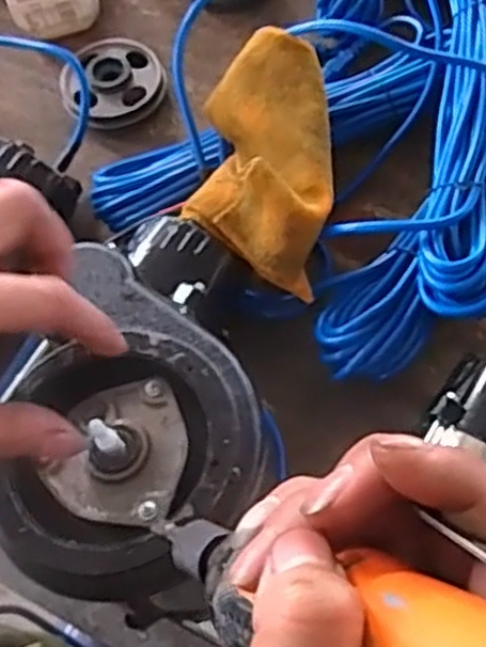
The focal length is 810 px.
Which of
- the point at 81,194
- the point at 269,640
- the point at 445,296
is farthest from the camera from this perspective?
the point at 81,194

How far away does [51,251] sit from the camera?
351 millimetres

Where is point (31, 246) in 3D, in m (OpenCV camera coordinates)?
(-0.085, -0.032, 0.345)

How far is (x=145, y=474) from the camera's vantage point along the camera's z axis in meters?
0.366

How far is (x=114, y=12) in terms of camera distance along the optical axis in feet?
2.661

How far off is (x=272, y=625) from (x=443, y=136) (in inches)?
20.04

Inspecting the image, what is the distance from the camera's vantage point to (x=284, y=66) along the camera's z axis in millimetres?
628

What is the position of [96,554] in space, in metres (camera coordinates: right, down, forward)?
(-0.058, 0.094, 0.344)

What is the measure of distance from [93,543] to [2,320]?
0.344ft

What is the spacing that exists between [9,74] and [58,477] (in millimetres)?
545

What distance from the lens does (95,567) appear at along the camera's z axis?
341 millimetres

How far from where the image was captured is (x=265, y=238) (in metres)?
0.585

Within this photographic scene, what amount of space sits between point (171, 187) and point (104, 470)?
0.343 m

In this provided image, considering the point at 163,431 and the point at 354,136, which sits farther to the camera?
the point at 354,136

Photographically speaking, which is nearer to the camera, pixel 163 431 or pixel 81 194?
pixel 163 431

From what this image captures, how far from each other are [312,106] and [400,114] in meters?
0.103

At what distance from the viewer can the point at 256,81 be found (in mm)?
632

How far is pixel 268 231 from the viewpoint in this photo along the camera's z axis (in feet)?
1.917

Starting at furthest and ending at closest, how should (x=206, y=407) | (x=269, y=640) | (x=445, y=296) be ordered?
(x=445, y=296), (x=206, y=407), (x=269, y=640)

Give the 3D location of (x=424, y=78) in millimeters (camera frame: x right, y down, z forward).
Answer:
(155, -210, 674)

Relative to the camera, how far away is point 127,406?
0.385 meters

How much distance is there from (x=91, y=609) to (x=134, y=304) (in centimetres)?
27.1
